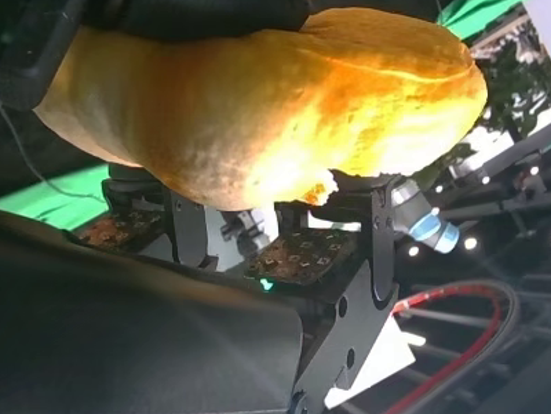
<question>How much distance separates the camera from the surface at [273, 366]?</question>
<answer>7.5 centimetres</answer>
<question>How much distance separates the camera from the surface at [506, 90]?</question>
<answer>402.7 centimetres</answer>
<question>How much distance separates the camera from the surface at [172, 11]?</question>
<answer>7.7 centimetres</answer>
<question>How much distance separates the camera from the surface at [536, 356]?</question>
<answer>387.2 centimetres</answer>
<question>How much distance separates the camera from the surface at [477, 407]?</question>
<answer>374.3 centimetres</answer>
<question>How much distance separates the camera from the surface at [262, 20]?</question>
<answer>8.4 centimetres</answer>
